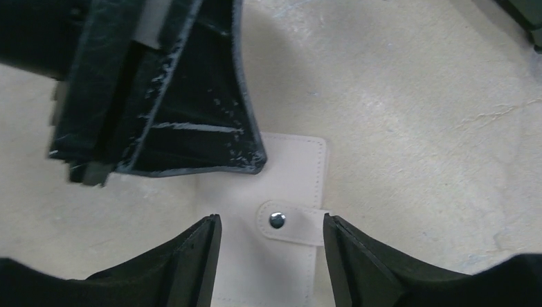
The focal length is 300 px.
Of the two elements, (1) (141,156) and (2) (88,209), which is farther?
(2) (88,209)

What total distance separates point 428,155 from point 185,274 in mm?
169

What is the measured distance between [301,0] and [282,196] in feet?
0.422

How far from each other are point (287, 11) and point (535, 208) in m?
0.209

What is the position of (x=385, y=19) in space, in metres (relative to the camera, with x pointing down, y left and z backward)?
(-0.088, -0.075, -0.195)

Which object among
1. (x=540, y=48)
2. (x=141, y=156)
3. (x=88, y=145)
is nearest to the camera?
(x=88, y=145)

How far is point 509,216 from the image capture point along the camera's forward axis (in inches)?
7.61

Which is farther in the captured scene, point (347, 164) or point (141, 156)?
point (347, 164)

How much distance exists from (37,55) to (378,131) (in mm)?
175

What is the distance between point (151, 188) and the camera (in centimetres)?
19.8

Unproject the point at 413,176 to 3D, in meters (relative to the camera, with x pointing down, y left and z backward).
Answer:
(0.015, -0.094, -0.195)

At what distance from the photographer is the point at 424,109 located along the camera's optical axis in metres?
0.195

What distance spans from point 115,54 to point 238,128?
73 mm

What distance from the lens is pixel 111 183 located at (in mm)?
199

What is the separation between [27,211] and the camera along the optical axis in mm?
200

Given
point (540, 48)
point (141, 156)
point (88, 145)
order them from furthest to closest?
point (540, 48) → point (141, 156) → point (88, 145)

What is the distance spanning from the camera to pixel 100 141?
0.096 m

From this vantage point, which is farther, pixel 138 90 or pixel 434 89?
pixel 434 89

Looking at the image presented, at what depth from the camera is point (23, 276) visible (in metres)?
0.038

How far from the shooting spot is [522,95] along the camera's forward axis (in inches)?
7.63

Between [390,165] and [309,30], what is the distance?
10.3cm

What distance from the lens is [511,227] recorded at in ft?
0.634

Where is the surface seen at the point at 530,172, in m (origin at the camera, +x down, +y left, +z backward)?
(0.012, -0.172, -0.193)
